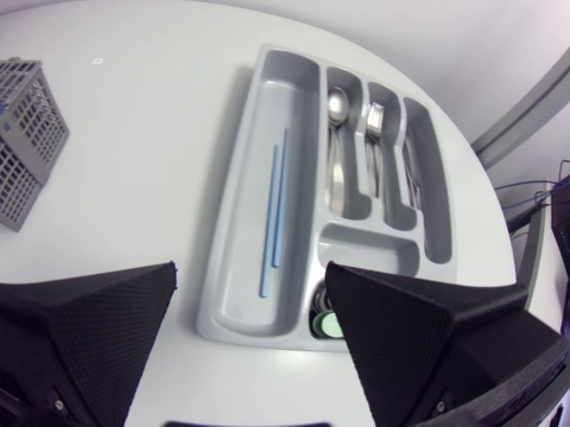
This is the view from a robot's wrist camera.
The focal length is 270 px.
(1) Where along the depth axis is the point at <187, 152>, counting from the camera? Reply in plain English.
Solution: Roughly 0.285 m.
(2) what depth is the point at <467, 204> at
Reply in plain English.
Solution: Depth: 0.404 m.
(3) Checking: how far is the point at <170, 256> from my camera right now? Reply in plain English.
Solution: It's 0.238 m away.
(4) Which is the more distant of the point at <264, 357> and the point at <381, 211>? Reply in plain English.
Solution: That's the point at <381, 211>.
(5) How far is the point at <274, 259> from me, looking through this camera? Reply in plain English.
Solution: I'd say 0.263 m.
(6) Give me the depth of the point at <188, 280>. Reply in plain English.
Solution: The point at <188, 280> sits about 0.236 m away.
